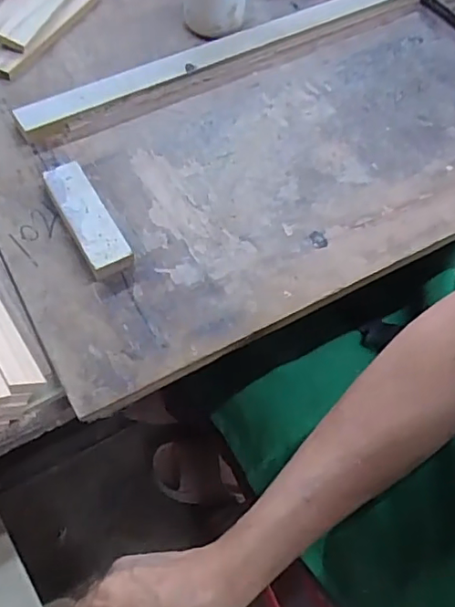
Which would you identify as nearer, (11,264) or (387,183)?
(11,264)

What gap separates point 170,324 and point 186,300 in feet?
0.077

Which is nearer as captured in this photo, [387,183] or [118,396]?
[118,396]

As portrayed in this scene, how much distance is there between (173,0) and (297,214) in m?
0.314

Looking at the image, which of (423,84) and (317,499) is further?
(423,84)

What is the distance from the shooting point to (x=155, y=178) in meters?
0.468

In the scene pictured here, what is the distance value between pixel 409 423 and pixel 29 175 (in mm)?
346

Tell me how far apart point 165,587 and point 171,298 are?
7.42 inches

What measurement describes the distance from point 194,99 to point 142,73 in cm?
5.2

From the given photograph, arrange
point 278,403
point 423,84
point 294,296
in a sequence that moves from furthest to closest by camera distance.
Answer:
point 423,84, point 278,403, point 294,296

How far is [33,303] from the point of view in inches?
15.65

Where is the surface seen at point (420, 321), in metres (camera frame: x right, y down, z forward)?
(0.123, 0.011, 0.358)

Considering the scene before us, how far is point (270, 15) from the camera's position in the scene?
1.937 feet

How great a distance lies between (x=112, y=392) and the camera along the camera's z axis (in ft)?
1.214

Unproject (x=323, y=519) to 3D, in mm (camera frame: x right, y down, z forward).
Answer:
(59, 133, 348)

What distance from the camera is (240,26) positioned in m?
0.568

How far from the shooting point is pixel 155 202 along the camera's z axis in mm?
455

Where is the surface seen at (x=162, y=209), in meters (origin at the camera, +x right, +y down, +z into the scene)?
(-0.053, -0.076, 0.451)

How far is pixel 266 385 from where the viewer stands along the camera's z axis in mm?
497

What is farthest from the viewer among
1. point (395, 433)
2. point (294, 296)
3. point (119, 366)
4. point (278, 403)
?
point (278, 403)

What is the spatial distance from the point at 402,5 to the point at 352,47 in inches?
3.64

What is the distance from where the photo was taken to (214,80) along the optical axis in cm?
53.0

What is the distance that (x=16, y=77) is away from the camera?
51.1cm
